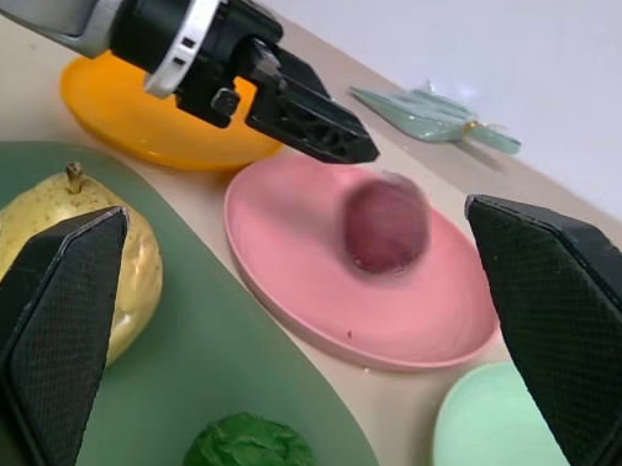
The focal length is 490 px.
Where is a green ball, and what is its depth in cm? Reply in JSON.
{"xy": [248, 454], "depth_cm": 15.5}
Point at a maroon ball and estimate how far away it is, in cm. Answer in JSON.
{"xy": [388, 222], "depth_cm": 34.1}
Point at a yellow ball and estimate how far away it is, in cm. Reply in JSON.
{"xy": [138, 281], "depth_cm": 18.6}
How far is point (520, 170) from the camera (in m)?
0.613
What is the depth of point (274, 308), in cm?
26.8
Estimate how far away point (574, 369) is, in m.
0.068
